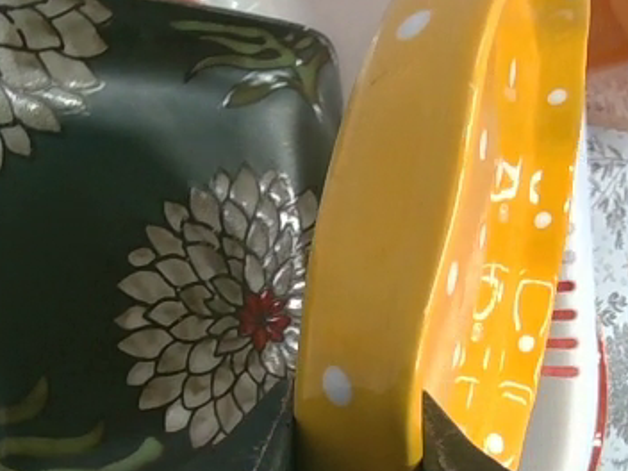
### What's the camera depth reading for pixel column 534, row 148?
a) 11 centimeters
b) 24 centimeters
b

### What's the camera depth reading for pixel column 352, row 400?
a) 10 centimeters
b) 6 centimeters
a

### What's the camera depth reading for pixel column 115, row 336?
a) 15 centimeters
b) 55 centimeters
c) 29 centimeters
c

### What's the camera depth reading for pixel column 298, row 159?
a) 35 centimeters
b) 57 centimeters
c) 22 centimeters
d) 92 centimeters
a

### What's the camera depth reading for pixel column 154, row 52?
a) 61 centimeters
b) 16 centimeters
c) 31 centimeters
c

